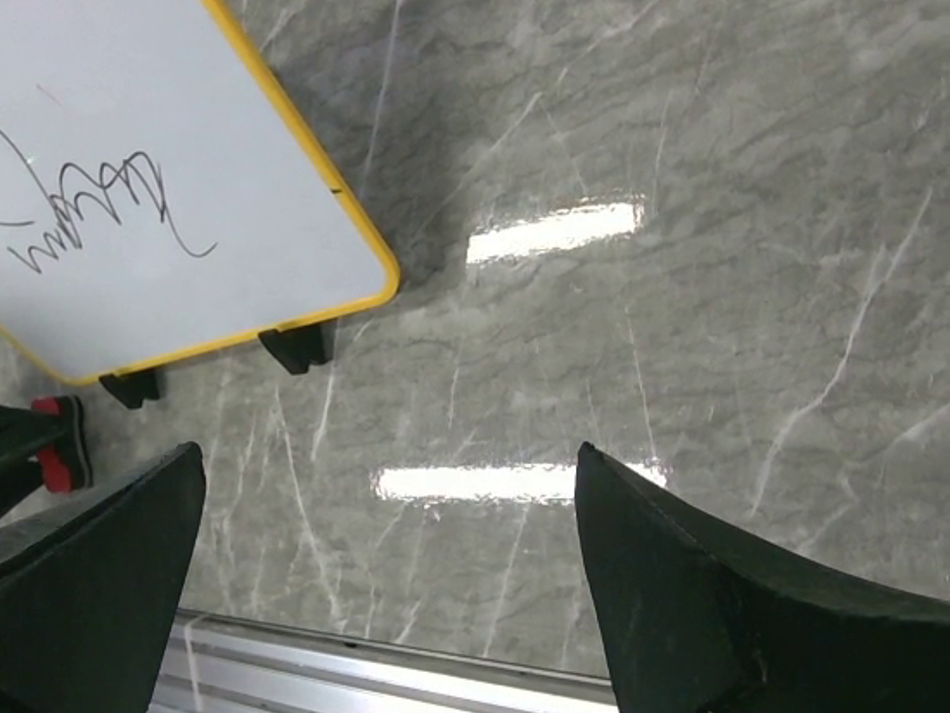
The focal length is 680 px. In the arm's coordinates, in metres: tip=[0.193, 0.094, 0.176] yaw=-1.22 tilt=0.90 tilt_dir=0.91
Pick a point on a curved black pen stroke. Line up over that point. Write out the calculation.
Curved black pen stroke: at (137, 172)
Spot straight below the gripper: (623, 371)
Gap right in the picture ≈ -0.197 m
Gap up in the picture ≈ 0.087 m
Picture right, in the arm's axes = (cos(yaw), sin(yaw)) = (cos(-1.22), sin(-1.22)) = (0.344, -0.939)
Picture up, in the arm's axes = (-sin(yaw), cos(yaw)) = (0.939, 0.344)
Move = gap right × picture right + gap up × picture up = -0.197 × (0.344, -0.939) + 0.087 × (0.939, 0.344) = (0.014, 0.215) m
Goal = tip + move = (0.193, 0.094) + (0.014, 0.215) = (0.207, 0.309) m
Distance to move = √(0.014² + 0.215²) = 0.215 m
Lined up before the move (within 0.02 m)? 0.215 ≥ 0.02, so no
